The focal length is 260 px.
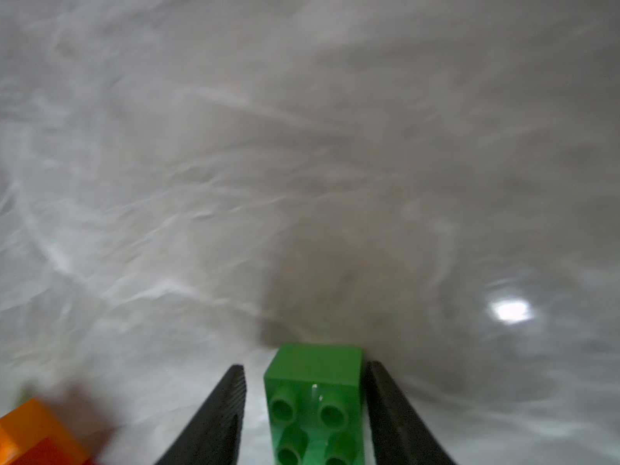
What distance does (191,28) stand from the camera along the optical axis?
0.09 metres

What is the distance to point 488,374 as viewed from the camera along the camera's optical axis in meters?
0.09

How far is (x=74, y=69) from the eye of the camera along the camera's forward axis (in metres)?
0.10

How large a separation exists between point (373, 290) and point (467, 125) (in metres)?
0.06

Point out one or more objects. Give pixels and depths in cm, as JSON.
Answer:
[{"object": "green brick", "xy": [316, 403], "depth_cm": 8.1}]

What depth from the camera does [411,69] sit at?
78 mm

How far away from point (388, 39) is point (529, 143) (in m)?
0.05

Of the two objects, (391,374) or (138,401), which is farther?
(138,401)

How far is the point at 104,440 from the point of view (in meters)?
0.14

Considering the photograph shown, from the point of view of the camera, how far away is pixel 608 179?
0.07m

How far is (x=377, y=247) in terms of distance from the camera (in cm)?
8.8

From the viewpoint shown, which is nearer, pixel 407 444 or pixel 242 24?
pixel 407 444

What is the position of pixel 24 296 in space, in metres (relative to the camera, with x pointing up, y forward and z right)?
(-0.032, 0.134, -0.151)

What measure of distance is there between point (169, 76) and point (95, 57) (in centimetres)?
3.6

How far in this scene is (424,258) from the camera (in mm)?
86

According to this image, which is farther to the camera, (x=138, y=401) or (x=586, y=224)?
(x=138, y=401)

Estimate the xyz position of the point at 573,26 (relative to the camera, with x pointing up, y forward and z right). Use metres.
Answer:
(0.049, 0.068, 0.067)

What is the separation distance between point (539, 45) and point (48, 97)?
0.18m
